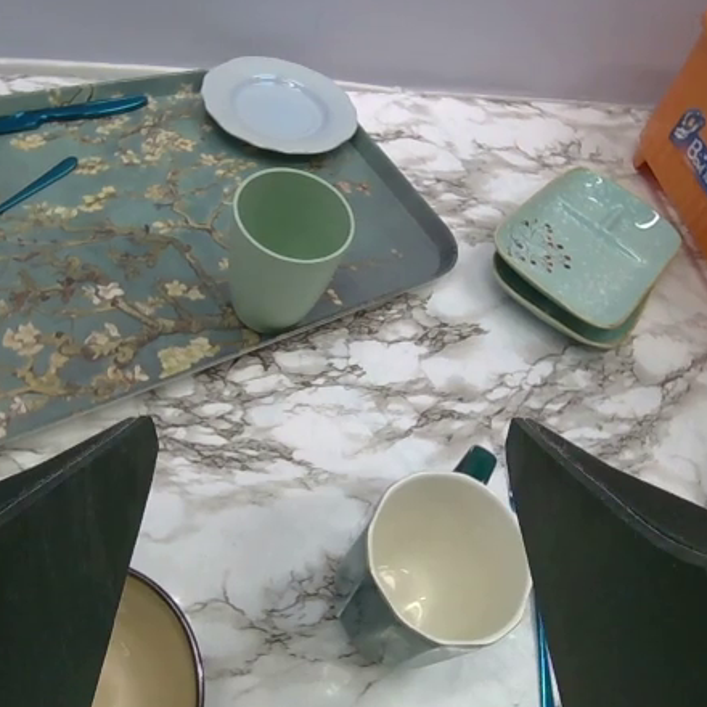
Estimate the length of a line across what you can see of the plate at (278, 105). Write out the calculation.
Actual size ≈ 14.9 cm
Opposite edges: (205, 81), (354, 131)
Size in the image = sqrt((354 - 205)^2 + (131 - 81)^2) = 157 px
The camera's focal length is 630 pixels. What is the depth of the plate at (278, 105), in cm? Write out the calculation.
Depth = focal length * actual size / size in the image = 630 * 14.9 / 157 = 59.8 cm
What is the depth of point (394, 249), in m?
0.557
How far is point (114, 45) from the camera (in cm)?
60.5
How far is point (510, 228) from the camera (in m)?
0.560
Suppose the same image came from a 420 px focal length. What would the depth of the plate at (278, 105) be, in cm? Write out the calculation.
Depth = focal length * actual size / size in the image = 420 * 14.9 / 157 = 39.9 cm
